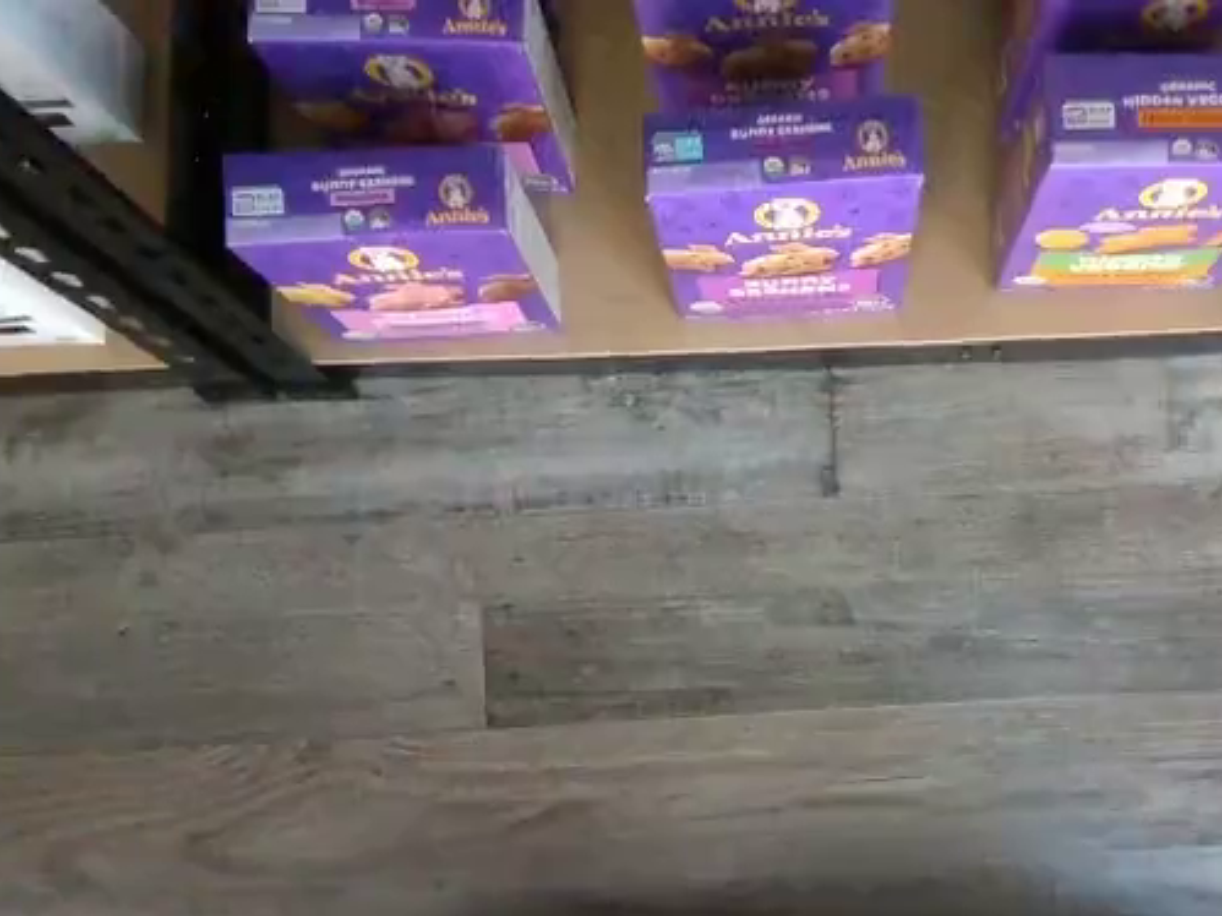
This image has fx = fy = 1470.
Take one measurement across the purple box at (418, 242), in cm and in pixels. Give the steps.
True size ≈ 18.0 cm
Edges: (230, 248), (548, 238)
Size in pixels = √((548 − 230)² + (248 − 238)²) = 318 px
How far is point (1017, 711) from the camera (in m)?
0.965
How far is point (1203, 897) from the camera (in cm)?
95.0
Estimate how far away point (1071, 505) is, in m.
0.983
